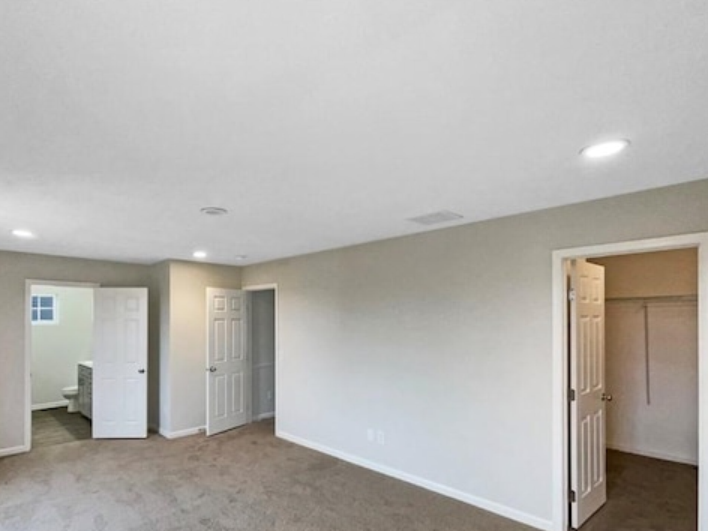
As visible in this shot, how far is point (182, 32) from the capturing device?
1.14m

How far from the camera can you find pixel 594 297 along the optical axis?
12.1ft

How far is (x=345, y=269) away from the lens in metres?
4.61

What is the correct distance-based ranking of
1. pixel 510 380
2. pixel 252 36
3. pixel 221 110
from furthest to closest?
pixel 510 380
pixel 221 110
pixel 252 36

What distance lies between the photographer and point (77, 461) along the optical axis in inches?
155

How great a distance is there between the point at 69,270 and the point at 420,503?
4.99 meters

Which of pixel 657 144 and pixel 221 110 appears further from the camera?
pixel 657 144

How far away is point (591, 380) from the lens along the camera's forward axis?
346 cm

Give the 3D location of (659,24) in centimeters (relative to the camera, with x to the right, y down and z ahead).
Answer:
(83, -66, 129)

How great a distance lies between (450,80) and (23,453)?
5.75 meters

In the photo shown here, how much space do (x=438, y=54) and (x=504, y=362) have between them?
2.70 metres

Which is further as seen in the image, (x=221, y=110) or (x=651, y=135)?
(x=651, y=135)

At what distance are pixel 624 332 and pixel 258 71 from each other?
550 centimetres

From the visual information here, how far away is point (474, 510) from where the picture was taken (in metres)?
3.30

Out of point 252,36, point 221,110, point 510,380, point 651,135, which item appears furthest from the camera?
point 510,380

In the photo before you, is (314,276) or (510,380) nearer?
(510,380)

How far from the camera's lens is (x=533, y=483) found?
3.14 meters

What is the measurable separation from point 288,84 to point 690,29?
1178mm

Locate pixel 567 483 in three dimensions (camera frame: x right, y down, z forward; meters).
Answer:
(1.58, 1.65, 3.05)

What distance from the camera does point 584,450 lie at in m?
3.25

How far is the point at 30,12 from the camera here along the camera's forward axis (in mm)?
1018

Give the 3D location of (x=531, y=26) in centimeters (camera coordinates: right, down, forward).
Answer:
(48, -66, 125)

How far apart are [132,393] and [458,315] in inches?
169
